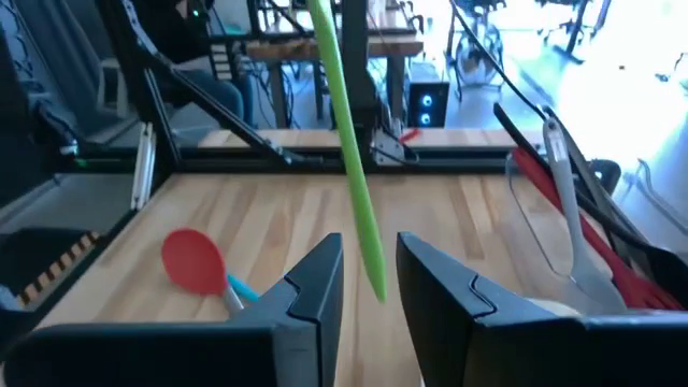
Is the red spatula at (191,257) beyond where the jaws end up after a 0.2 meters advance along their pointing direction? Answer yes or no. yes
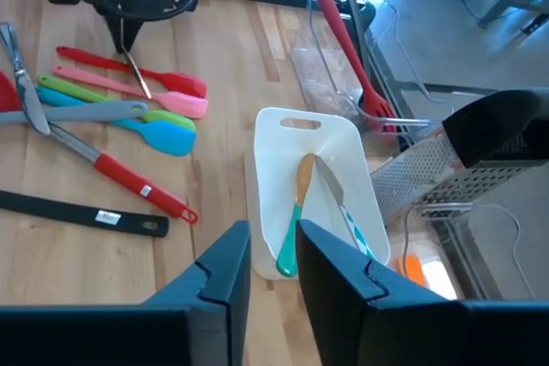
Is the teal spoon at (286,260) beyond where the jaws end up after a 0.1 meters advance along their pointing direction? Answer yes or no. yes
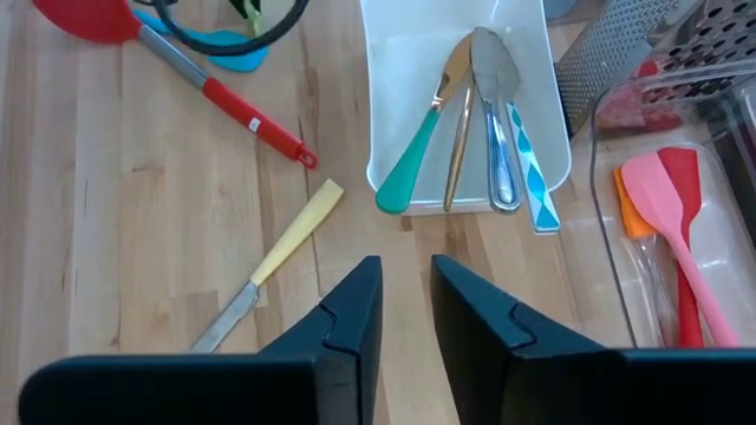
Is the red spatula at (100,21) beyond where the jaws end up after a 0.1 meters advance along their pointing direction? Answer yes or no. yes
